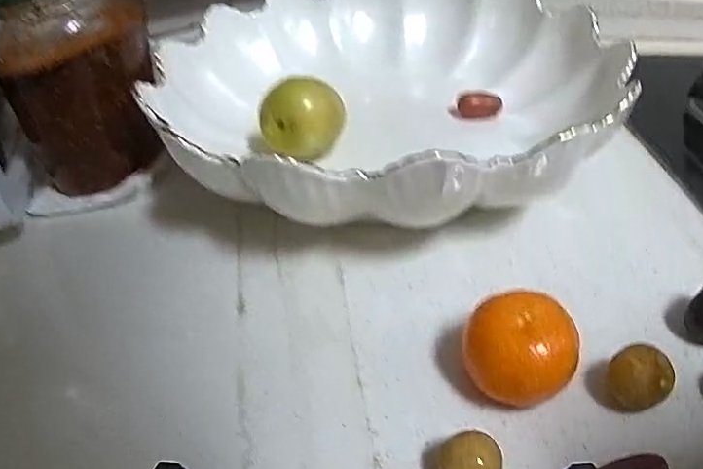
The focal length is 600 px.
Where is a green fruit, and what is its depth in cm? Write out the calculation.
Position in the image: (302, 116)
Opposite edges: (261, 106), (342, 128)
Apparent size = √((342 − 261)² + (128 − 106)²) = 84 px
True size ≈ 4.7 cm
Depth = focal length × true size ÷ apparent size = 600 × 4.7 ÷ 84 = 33.6 cm
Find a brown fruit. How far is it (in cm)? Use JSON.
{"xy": [643, 375], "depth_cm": 20.9}
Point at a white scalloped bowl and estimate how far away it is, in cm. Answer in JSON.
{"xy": [399, 55], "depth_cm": 42.1}
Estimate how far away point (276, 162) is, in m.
0.226
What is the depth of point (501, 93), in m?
0.383
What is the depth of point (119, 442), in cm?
22.9
